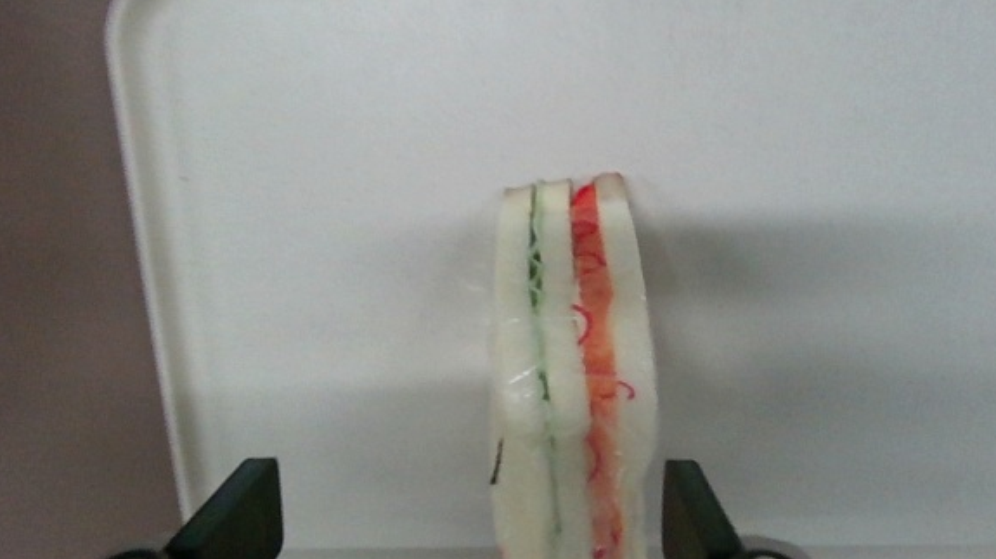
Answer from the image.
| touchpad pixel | not found |
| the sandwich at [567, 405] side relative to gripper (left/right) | right |
